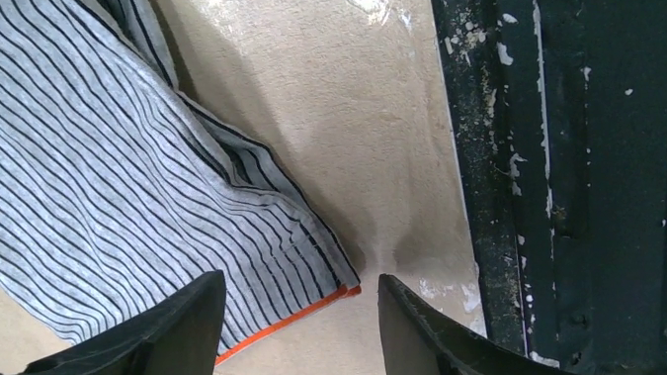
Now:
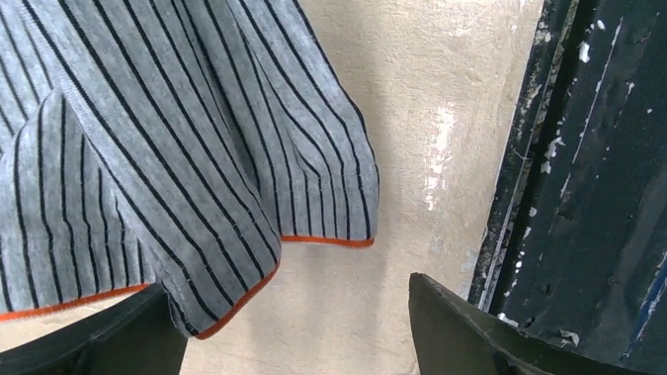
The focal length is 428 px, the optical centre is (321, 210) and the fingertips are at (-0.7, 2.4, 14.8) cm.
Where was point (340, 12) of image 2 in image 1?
[238, 100]
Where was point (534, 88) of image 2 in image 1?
[466, 107]
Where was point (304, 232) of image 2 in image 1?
[273, 319]
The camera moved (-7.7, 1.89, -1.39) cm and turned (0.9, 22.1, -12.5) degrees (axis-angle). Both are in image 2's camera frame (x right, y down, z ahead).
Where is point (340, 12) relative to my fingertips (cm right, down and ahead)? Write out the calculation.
Match in image 1: (238, 100)
Lens distortion: small
With the camera's turn undone = (238, 100) rotated by (-0.9, -22.1, 12.5) degrees = (76, 53)
Shift in x = 76 - 340 = -264 px
Pixels from centre = 76 - 321 = -245 px
Depth = (focal length × move right - pixels from centre × move ahead) / shift = (428 × (-7.7) - (-245) × (-1.39)) / (-264) = (-3295.6 - 340.55) / (-264) = -3636.15 / (-264) = 13.8 cm
Right of the camera = (x - centre x) × depth / focal length = (340 - 321) × 13.8 / 428 = 0.6 cm
Down from the camera = (y - centre y) × depth / focal length = (12 - 210) × 13.8 / 428 = -6.4 cm
From the fingertips = (right, down, depth) - fingertips = (0.6, -6.4, 13.8) - (-0.7, 2.4, 14.8) = (1.3, -8.8, -1.0) cm
Would the fingertips close on that exact spot? no
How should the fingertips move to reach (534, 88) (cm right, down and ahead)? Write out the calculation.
Match in image 1: (466, 107)
Lens distortion: small
With the camera's turn undone = (466, 107) rotated by (-0.9, -22.1, 12.5) degrees = (313, 134)
Shift in x = 313 - 534 = -221 px
Pixels from centre = 313 - 321 = -8 px
Depth = (focal length × move right - pixels from centre × move ahead) / shift = (428 × (-7.7) - (-8) × (-1.39)) / (-221) = (-3295.6 - 11.12) / (-221) = -3306.72 / (-221) = 15.0 cm
Right of the camera = (x - centre x) × depth / focal length = (534 - 321) × 15.0 / 428 = 7.5 cm
Down from the camera = (y - centre y) × depth / focal length = (88 - 210) × 15.0 / 428 = -4.3 cm
From the fingertips = (right, down, depth) - fingertips = (7.5, -4.3, 15.0) - (-0.7, 2.4, 14.8) = (8.2, -6.7, 0.2) cm
Would the fingertips close on that exact spot? no
